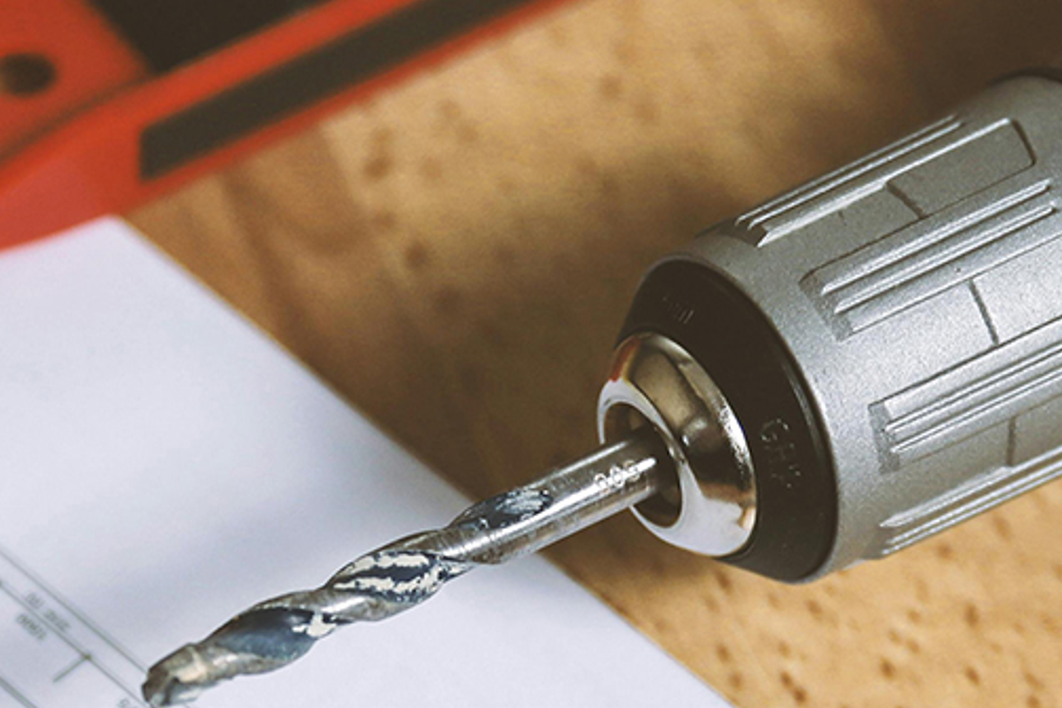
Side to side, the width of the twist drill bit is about 0.6 centimetres.
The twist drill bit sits 30.4 centimetres from the camera.
